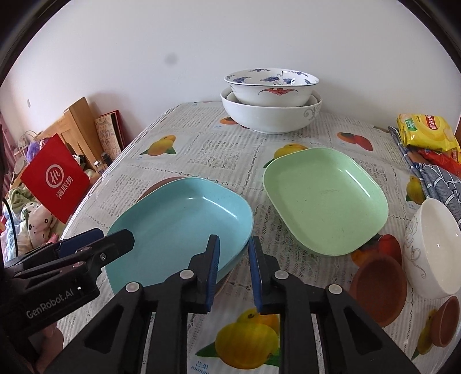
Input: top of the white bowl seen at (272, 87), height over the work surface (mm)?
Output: Approximately 100 mm.
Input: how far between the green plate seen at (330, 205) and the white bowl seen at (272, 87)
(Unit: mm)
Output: Approximately 184 mm.
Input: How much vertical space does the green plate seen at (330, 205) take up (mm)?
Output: Approximately 25 mm.
